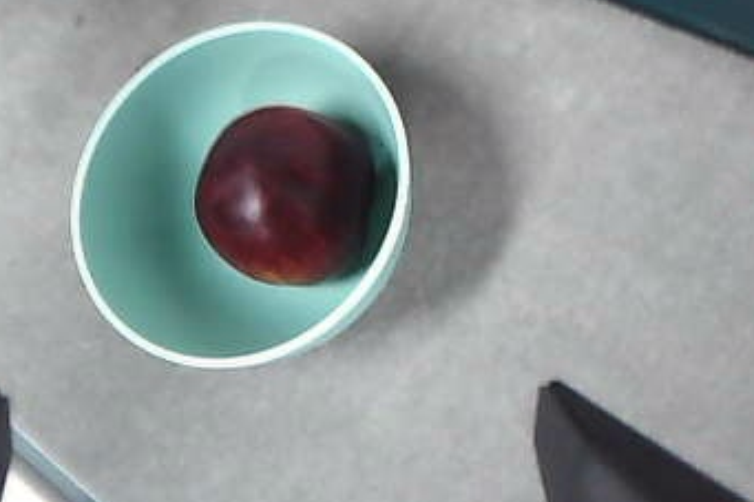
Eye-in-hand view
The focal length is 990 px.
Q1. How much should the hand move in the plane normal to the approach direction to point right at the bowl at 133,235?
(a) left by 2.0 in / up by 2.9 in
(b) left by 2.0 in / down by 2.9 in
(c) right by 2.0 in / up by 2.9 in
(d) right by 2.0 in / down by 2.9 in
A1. (b) left by 2.0 in / down by 2.9 in

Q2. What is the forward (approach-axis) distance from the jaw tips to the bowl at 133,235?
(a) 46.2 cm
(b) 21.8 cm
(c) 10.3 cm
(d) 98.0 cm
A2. (b) 21.8 cm

